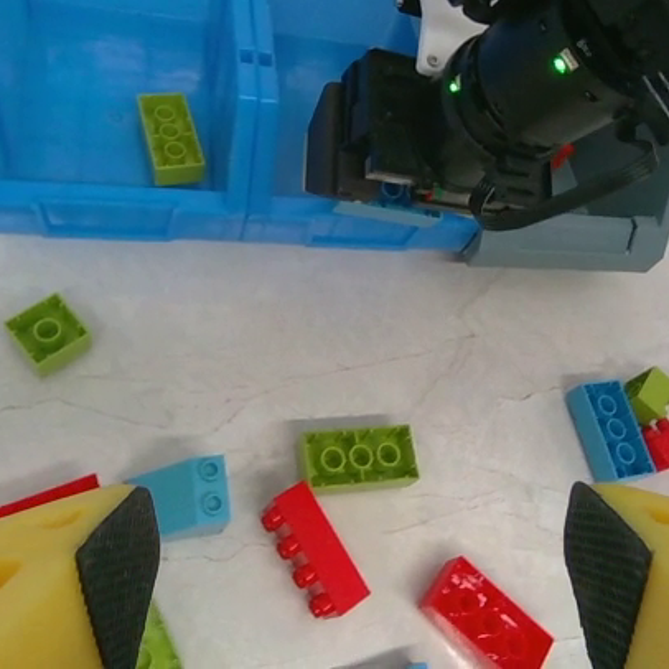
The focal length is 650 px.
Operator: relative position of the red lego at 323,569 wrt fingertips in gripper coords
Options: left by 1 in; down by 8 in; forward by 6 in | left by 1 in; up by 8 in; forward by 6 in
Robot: left by 1 in; down by 8 in; forward by 6 in
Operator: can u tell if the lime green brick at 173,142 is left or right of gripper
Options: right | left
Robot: left
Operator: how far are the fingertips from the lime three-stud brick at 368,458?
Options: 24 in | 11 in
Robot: 11 in
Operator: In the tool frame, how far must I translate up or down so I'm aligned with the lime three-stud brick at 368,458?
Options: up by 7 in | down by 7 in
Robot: down by 7 in
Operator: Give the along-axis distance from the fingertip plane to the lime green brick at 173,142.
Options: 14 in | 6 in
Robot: 14 in
